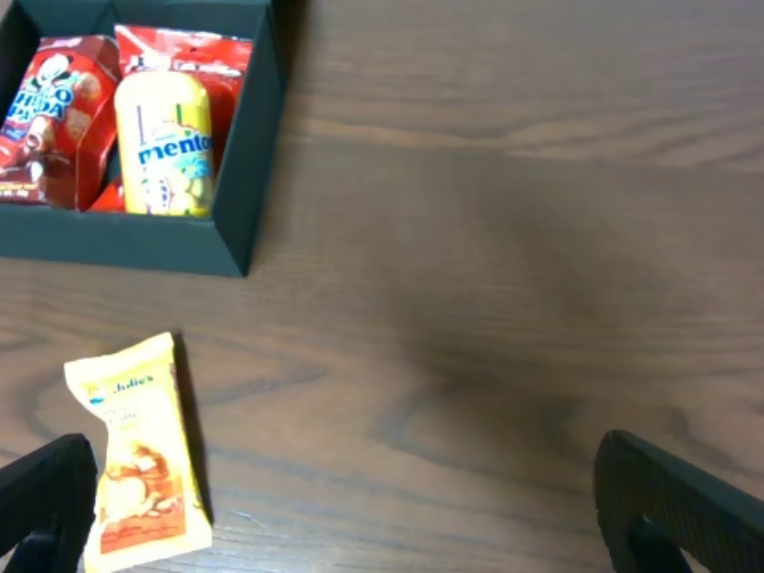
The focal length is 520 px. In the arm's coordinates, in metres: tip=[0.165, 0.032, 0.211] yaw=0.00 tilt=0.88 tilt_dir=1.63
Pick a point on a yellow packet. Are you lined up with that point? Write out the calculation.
Yellow packet: at (148, 526)
Spot straight below the gripper: (364, 513)
Offset right in the image ≈ -0.117 m
Offset up in the image ≈ -0.009 m
Image right, in the arm's axes = (cos(yaw), sin(yaw)) = (cos(0.00), sin(0.00)) = (1.000, 0.000)
Image up, in the arm's axes = (-sin(yaw), cos(yaw)) = (0.000, 1.000)
Move = offset right × image right + offset up × image up = -0.117 × (1.000, 0.000) + (-0.009) × (0.000, 1.000) = (-0.117, -0.009) m
New position = tip + move = (0.165, 0.032) + (-0.117, -0.009) = (0.048, 0.023) m
Length of the move = √((-0.117)² + (-0.009)²) = 0.117 m
Lined up (within 0.02 m)? 0.117 ≥ 0.02, so no
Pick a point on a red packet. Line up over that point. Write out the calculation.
Red packet: at (206, 54)
Spot straight below the gripper: (364, 513)
Offset right in the image ≈ -0.112 m
Offset up in the image ≈ 0.308 m
Image right, in the arm's axes = (cos(yaw), sin(yaw)) = (cos(0.00), sin(0.00)) = (1.000, 0.000)
Image up, in the arm's axes = (-sin(yaw), cos(yaw)) = (0.000, 1.000)
Move = offset right × image right + offset up × image up = -0.112 × (1.000, 0.000) + 0.308 × (0.000, 1.000) = (-0.112, 0.308) m
New position = tip + move = (0.165, 0.032) + (-0.112, 0.308) = (0.053, 0.340) m
Length of the move = √((-0.112)² + 0.308²) = 0.328 m
Lined up before the move (within 0.02 m)? 0.328 ≥ 0.02, so no
